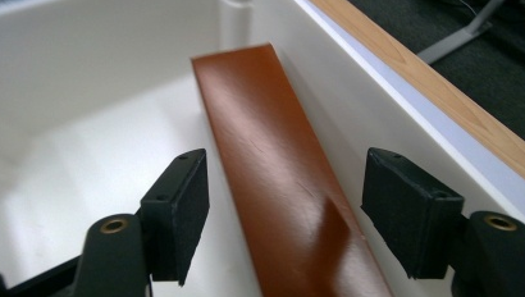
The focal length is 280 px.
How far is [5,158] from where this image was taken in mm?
162

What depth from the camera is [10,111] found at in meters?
0.160

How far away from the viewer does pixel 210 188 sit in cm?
17.8

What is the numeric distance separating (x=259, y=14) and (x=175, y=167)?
0.132 meters

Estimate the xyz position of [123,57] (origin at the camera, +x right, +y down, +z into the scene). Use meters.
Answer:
(-0.087, -0.058, 0.174)

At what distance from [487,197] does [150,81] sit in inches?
7.96

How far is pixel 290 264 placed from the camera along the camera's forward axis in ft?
0.362

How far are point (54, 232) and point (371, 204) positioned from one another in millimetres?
172

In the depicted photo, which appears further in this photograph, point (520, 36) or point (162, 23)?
point (520, 36)

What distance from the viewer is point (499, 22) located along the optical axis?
1389mm

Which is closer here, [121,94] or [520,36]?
[121,94]

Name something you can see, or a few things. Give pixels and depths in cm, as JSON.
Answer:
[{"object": "long brown glossy box", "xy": [279, 180], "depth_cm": 12.5}]

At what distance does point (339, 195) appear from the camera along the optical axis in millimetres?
124

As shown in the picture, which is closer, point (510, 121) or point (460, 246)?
point (460, 246)

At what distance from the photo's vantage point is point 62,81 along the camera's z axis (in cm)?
16.4

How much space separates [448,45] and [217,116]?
4.770 feet

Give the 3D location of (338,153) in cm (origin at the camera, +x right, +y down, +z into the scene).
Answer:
(4.7, 0.3, 17.1)

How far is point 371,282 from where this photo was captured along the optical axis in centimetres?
10.9
